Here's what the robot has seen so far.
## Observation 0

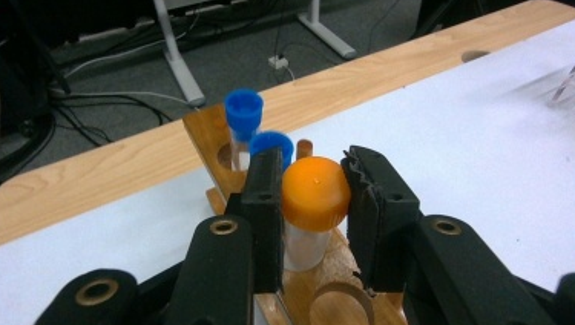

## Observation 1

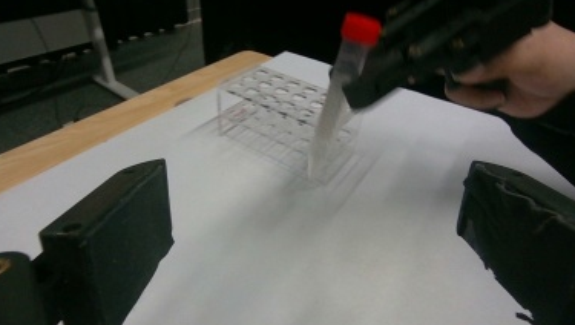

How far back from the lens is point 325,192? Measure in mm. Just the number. 359
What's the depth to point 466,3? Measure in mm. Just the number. 216
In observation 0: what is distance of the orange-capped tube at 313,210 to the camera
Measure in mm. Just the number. 85
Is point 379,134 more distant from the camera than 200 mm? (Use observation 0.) Yes.
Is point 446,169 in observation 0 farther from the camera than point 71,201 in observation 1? No.
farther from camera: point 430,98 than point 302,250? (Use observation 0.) Yes.
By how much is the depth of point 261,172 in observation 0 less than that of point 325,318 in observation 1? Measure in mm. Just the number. 161
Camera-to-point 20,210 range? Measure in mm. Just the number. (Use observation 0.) 273
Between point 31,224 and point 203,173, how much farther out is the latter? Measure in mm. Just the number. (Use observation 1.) 74
